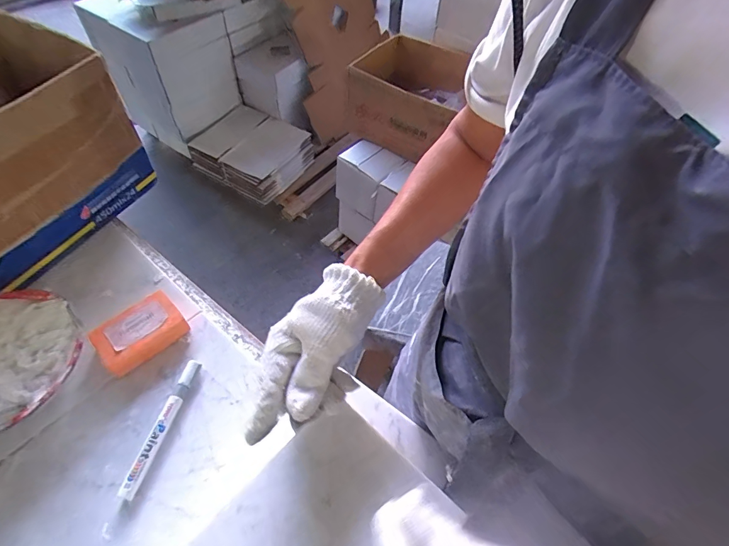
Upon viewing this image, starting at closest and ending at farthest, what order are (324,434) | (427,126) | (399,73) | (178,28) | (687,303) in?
1. (687,303)
2. (324,434)
3. (427,126)
4. (399,73)
5. (178,28)

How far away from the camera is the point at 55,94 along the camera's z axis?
49.9 cm

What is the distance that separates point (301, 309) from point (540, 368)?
0.190 meters

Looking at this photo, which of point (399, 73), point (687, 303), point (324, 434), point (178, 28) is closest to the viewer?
point (687, 303)

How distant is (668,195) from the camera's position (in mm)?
139

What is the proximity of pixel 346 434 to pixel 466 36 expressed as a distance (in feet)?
4.485

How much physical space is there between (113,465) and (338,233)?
3.729 feet

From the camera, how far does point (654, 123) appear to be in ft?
0.460

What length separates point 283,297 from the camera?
146.0 centimetres

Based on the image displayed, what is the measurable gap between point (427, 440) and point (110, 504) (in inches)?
12.49

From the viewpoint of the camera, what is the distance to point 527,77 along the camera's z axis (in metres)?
0.217

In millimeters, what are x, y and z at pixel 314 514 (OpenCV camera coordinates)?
(-40, 195, 322)

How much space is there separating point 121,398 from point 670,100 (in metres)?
0.540

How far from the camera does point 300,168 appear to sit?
170.4 centimetres

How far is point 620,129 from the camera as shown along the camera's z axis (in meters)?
0.146

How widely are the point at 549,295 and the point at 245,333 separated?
1.398 ft

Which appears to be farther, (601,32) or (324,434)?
(324,434)

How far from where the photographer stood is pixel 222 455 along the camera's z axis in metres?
0.422

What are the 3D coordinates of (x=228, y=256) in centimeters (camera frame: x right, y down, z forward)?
(-55.3, -6.8, 162.3)

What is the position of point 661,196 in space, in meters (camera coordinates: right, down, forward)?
(0.104, -0.027, 0.140)

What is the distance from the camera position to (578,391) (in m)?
0.179

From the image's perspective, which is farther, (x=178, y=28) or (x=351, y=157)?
(x=178, y=28)

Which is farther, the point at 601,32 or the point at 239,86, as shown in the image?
the point at 239,86
